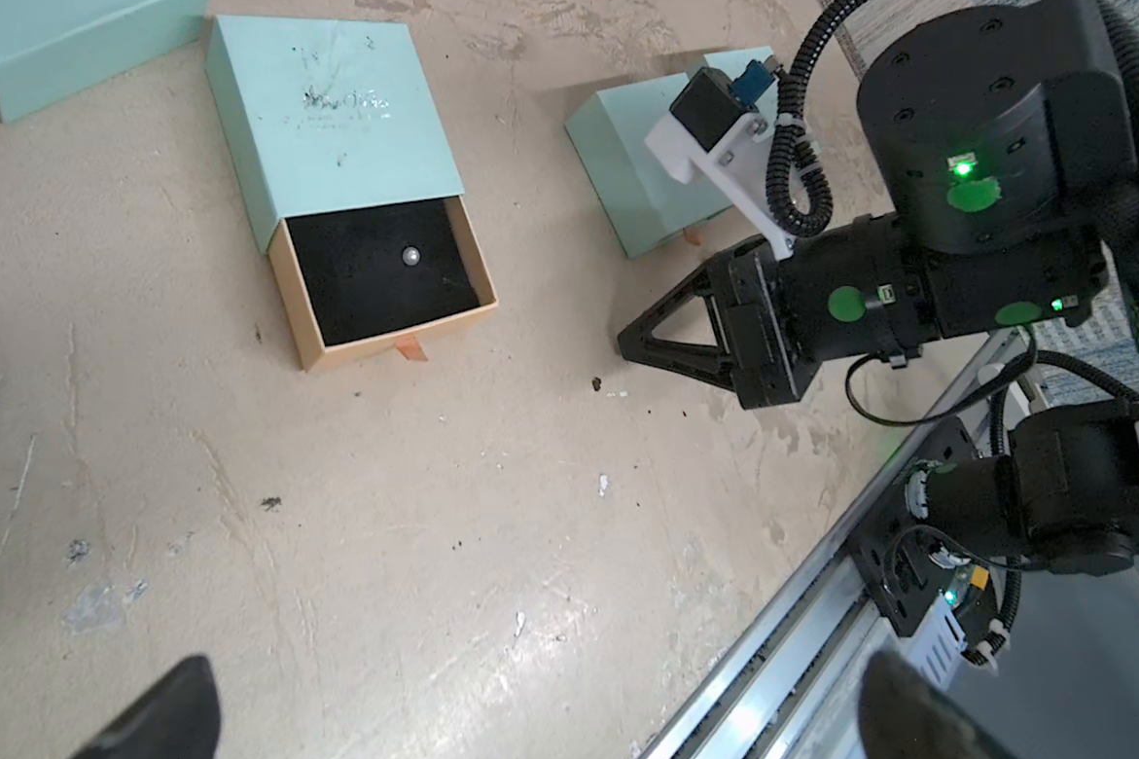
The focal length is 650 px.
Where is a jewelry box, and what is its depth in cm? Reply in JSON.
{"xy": [339, 116], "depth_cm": 27.9}
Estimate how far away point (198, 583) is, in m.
0.232
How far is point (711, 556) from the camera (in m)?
0.366
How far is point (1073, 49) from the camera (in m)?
0.199
